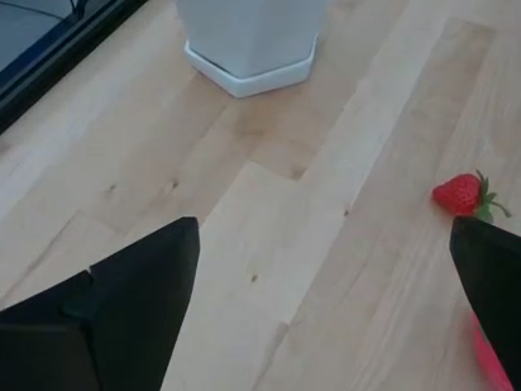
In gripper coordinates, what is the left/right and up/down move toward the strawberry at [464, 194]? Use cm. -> Move the gripper 11.6 centimetres to the right and 6.5 centimetres down.
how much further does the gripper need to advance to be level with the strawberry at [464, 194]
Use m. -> Something like 0.178 metres.
